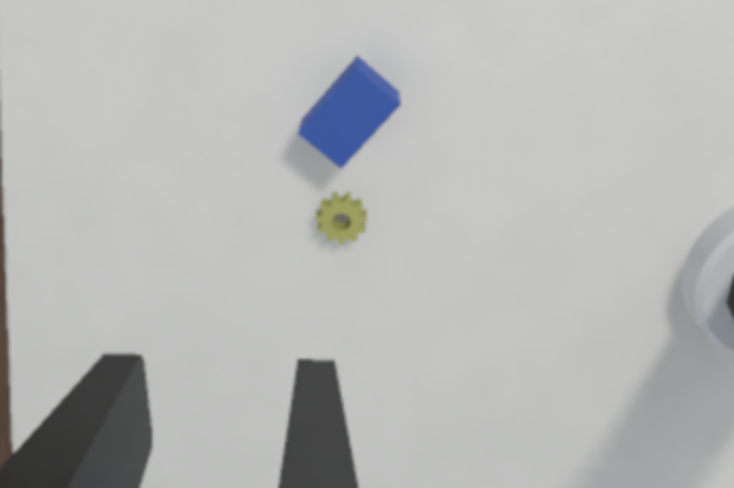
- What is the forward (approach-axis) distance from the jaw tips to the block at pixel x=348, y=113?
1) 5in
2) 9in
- 2) 9in
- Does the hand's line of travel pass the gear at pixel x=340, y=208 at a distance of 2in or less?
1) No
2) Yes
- 1) No
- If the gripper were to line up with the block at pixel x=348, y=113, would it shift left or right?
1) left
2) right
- 2) right
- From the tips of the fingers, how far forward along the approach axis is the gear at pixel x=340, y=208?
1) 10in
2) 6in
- 1) 10in
